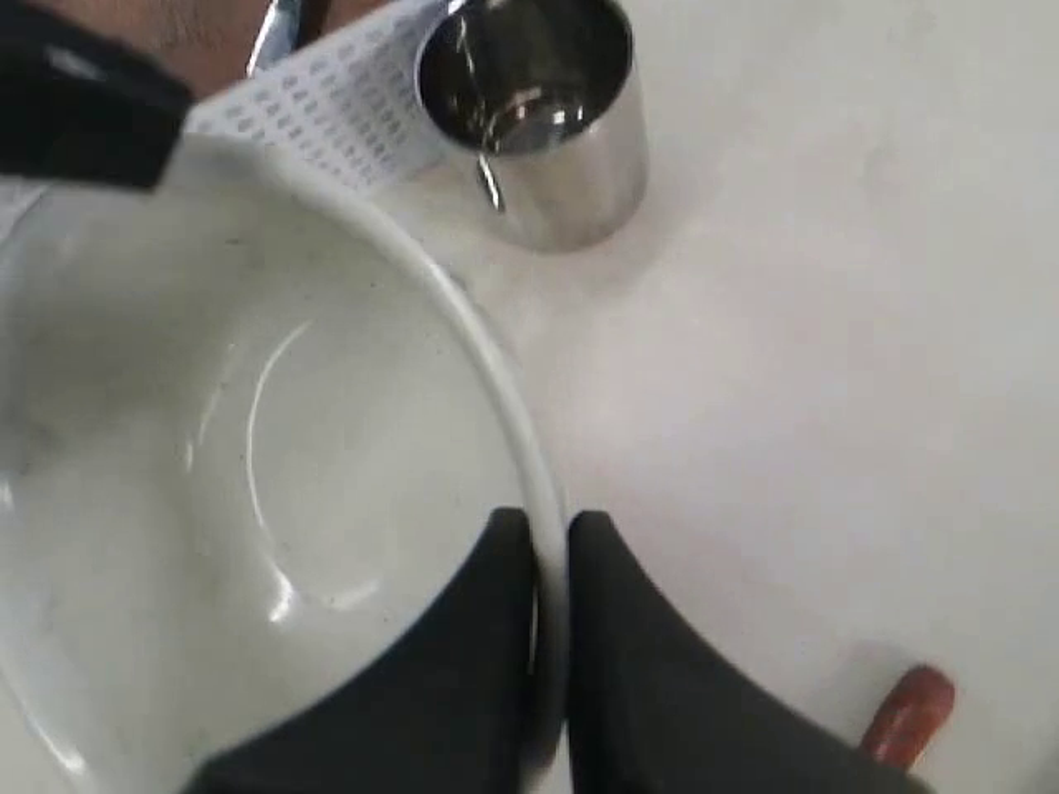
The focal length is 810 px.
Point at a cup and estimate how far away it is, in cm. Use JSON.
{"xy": [527, 83], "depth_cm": 28.2}
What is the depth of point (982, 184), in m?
0.280
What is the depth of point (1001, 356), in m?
0.263
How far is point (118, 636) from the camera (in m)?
0.159
